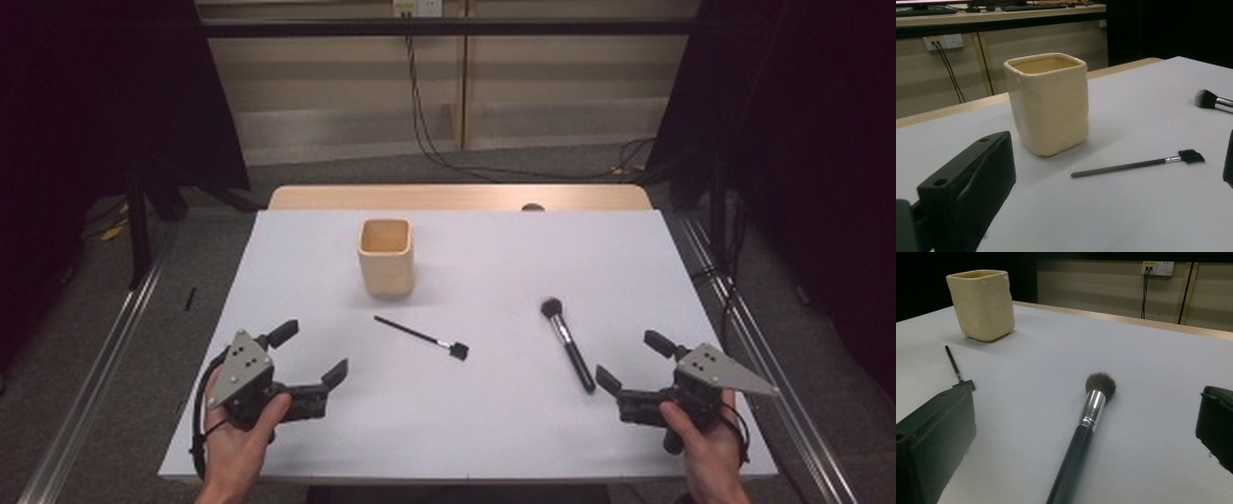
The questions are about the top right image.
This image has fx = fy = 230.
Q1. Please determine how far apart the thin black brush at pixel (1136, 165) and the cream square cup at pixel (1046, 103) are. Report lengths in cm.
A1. Straight line: 12.7 cm.

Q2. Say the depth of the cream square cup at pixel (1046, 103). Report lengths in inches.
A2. About 9.8 in from the camera.

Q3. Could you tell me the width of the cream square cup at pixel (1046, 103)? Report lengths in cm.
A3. My estimate is 9.4 cm.

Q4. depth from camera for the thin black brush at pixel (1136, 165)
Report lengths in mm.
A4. 274 mm, roughly.

